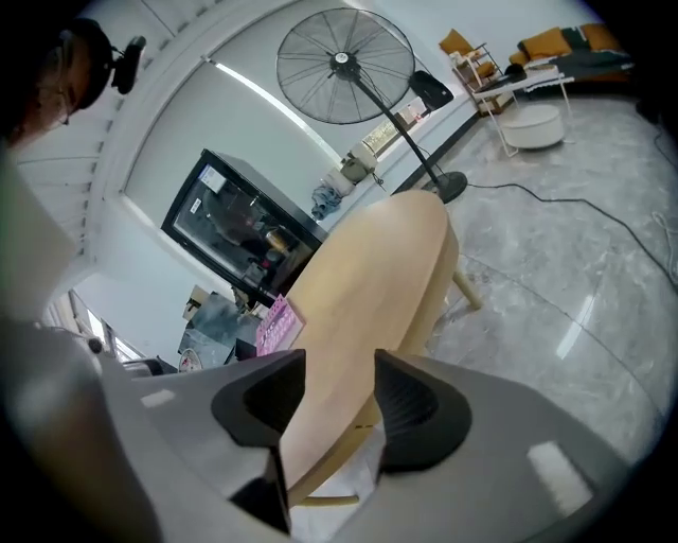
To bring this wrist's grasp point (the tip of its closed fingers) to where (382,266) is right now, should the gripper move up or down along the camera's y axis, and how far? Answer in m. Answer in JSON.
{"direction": "up", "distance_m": 0.057}

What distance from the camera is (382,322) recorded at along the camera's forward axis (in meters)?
0.197

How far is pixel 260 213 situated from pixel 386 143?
155.8 cm

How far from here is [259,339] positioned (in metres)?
0.427

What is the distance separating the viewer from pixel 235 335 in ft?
3.865

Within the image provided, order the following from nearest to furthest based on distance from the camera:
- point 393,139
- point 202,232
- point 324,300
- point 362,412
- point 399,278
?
point 362,412 → point 399,278 → point 324,300 → point 202,232 → point 393,139

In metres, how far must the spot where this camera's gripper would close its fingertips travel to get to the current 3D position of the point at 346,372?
0.117

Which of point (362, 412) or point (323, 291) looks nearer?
point (362, 412)

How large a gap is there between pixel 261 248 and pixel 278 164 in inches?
42.11

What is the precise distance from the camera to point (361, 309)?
0.794ft

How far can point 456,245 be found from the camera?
0.223 metres

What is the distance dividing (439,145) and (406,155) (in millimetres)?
434

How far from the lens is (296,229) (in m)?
0.620

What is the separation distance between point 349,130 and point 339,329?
1679mm

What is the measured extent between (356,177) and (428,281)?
1.267 metres

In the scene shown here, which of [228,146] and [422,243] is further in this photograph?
[228,146]

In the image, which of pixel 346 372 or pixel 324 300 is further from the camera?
pixel 324 300

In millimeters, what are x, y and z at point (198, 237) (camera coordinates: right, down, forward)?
(-567, -129, 515)

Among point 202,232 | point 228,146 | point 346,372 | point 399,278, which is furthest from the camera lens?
point 228,146

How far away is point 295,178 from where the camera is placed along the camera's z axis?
1.324 m

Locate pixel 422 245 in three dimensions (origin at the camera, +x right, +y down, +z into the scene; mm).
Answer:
(124, -36, 224)

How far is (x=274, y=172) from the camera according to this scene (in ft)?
4.113

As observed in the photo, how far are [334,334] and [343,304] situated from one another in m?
0.056

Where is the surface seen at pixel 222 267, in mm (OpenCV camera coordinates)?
(-484, -6, 579)

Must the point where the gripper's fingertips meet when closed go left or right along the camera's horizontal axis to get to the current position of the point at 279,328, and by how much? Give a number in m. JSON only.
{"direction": "left", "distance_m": 0.142}

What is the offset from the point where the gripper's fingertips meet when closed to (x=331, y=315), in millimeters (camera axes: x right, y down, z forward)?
(-9, 34, 187)

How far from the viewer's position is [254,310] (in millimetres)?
1068
